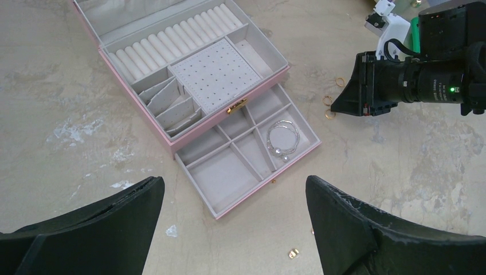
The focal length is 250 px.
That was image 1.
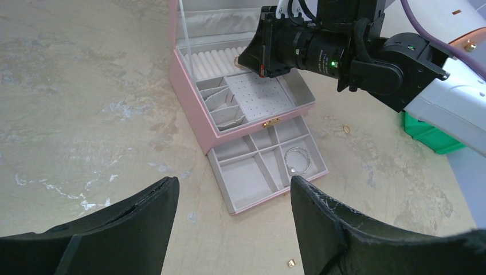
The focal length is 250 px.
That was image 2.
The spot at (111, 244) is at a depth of 7cm.
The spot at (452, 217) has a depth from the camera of 64cm.
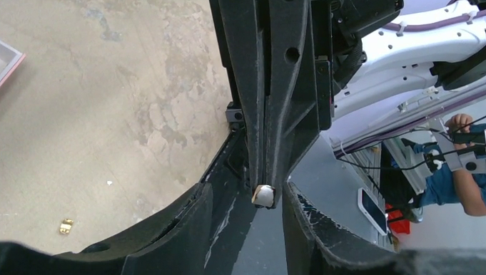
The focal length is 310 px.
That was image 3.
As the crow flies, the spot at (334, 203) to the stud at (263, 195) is 67cm.
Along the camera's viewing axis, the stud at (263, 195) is 15cm out.
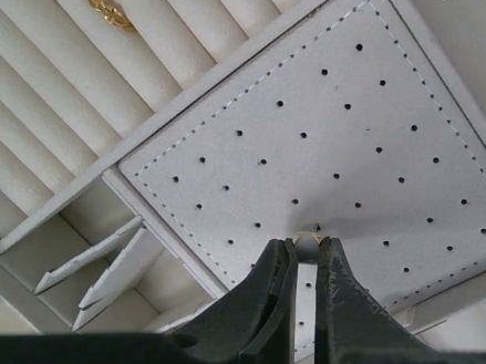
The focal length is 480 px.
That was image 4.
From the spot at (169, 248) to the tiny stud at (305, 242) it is 6cm.
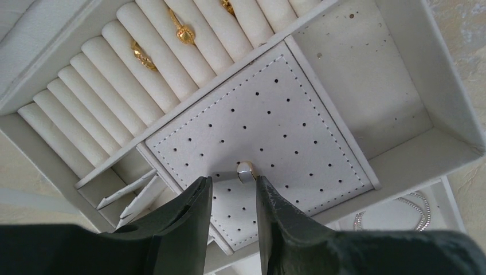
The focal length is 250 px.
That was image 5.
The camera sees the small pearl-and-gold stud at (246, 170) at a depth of 15cm.
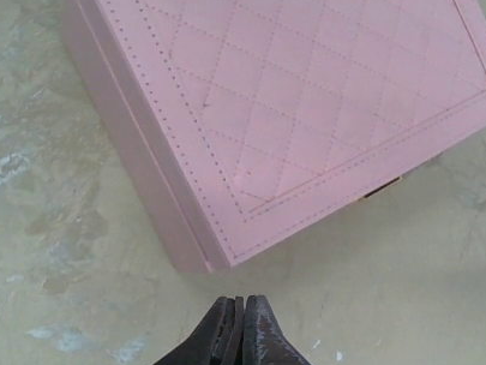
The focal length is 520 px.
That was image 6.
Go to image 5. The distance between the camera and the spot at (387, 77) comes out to 15cm.
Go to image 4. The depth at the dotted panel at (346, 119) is 14cm.
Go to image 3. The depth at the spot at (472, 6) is 35cm.
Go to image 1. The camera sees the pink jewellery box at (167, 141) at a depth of 32cm.
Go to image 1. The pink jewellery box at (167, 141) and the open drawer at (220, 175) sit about 11cm from each other.
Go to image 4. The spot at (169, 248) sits 17cm from the camera.
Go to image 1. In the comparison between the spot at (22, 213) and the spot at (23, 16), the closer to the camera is the spot at (22, 213).
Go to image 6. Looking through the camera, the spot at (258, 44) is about 27cm away.
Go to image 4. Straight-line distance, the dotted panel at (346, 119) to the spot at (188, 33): 5cm.
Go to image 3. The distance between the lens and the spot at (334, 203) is 76cm.
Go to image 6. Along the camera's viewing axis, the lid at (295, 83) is 28cm out.
